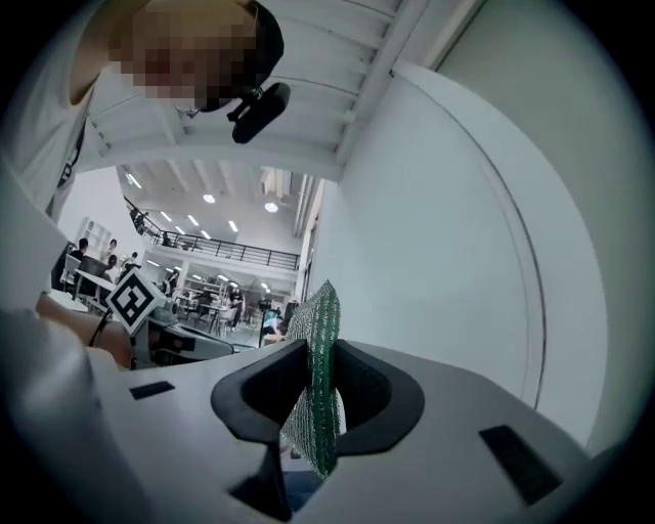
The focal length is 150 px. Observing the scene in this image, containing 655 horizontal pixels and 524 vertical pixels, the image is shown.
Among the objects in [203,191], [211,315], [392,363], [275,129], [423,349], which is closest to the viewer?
[392,363]

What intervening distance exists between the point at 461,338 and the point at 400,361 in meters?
0.313

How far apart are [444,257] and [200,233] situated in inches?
290.76

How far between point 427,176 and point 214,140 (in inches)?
78.46

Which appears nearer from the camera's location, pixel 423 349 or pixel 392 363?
pixel 392 363

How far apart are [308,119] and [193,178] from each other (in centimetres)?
578.5

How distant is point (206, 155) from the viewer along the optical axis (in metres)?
1.236

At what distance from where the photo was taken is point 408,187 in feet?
1.652

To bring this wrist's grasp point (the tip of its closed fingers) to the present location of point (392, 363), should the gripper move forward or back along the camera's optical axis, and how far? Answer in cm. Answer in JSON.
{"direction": "back", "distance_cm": 4.0}

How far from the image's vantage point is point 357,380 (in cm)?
7.4

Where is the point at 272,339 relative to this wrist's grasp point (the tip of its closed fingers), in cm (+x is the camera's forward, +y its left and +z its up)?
(220.8, 86.0, -118.6)

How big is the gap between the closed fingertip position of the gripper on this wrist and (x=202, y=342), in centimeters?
18.0

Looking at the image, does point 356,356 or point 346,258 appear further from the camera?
point 346,258

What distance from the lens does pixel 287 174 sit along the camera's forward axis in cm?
417.3

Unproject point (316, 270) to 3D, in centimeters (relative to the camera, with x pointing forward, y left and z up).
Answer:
(198.7, 11.9, -9.6)

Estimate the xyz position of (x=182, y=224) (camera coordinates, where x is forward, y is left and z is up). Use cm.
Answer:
(490.4, 583.5, 157.7)

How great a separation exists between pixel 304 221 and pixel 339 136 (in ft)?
14.481

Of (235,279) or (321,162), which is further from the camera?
(235,279)

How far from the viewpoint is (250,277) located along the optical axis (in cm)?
560.6

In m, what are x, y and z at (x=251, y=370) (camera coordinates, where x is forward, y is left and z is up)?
(0.061, 0.035, -0.051)

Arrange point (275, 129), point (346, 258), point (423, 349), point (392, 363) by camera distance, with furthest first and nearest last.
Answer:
1. point (275, 129)
2. point (346, 258)
3. point (423, 349)
4. point (392, 363)

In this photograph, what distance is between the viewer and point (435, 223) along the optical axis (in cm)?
37.2

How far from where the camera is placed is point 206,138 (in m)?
1.165

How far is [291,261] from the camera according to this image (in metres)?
6.028

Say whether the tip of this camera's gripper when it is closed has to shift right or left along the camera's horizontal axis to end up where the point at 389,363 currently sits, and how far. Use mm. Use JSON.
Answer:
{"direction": "right", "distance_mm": 39}

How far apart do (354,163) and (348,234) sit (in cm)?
68.7

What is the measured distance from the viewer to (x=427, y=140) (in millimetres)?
407
